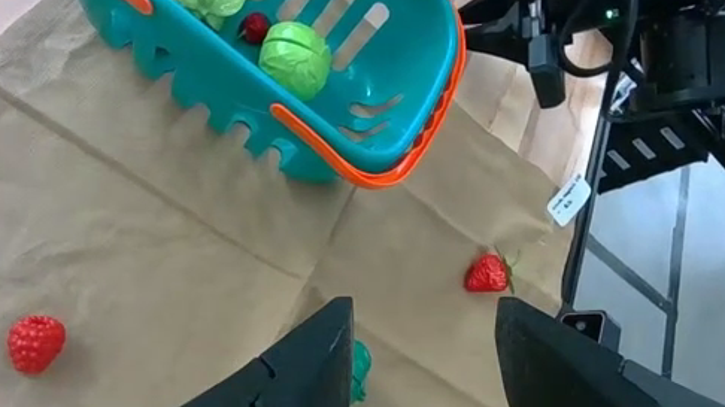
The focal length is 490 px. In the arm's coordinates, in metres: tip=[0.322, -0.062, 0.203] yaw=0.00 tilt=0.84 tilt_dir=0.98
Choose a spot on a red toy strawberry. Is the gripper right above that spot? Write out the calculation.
Red toy strawberry: pixel (36, 333)
Spot straight below the gripper: (216, 367)
Offset right in the image ≈ -0.089 m
Offset up in the image ≈ 0.012 m
Image right, in the arm's axes = (cos(yaw), sin(yaw)) = (cos(0.00), sin(0.00)) = (1.000, 0.000)
Image up, in the arm's axes = (-sin(yaw), cos(yaw)) = (0.000, 1.000)
Move = offset right · image right + offset up · image up = -0.089 · (1.000, 0.000) + 0.012 · (0.000, 1.000) = (-0.089, 0.012) m
Goal = tip + move = (0.322, -0.062) + (-0.089, 0.012) = (0.233, -0.050) m
Length of the move = √((-0.089)² + 0.012²) = 0.090 m
Lined up (within 0.02 m)? 0.090 ≥ 0.02, so no
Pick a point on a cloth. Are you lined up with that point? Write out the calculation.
Cloth: pixel (109, 221)
Spot straight below the gripper: (216, 367)
Offset right in the image ≈ -0.067 m
Offset up in the image ≈ 0.078 m
Image right, in the arm's axes = (cos(yaw), sin(yaw)) = (cos(0.00), sin(0.00)) = (1.000, 0.000)
Image up, in the arm's axes = (-sin(yaw), cos(yaw)) = (0.000, 1.000)
Move = offset right · image right + offset up · image up = -0.067 · (1.000, 0.000) + 0.078 · (0.000, 1.000) = (-0.067, 0.078) m
Goal = tip + move = (0.322, -0.062) + (-0.067, 0.078) = (0.255, 0.016) m
Length of the move = √((-0.067)² + 0.078²) = 0.103 m
Lined up (within 0.02 m)? 0.103 ≥ 0.02, so no
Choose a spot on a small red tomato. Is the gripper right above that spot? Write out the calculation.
Small red tomato: pixel (255, 26)
Spot straight below the gripper: (216, 367)
Offset right in the image ≈ -0.002 m
Offset up in the image ≈ 0.231 m
Image right, in the arm's axes = (cos(yaw), sin(yaw)) = (cos(0.00), sin(0.00)) = (1.000, 0.000)
Image up, in the arm's axes = (-sin(yaw), cos(yaw)) = (0.000, 1.000)
Move = offset right · image right + offset up · image up = -0.002 · (1.000, 0.000) + 0.231 · (0.000, 1.000) = (-0.002, 0.231) m
Goal = tip + move = (0.322, -0.062) + (-0.002, 0.231) = (0.320, 0.169) m
Length of the move = √((-0.002)² + 0.231²) = 0.231 m
Lined up (within 0.02 m)? 0.231 ≥ 0.02, so no
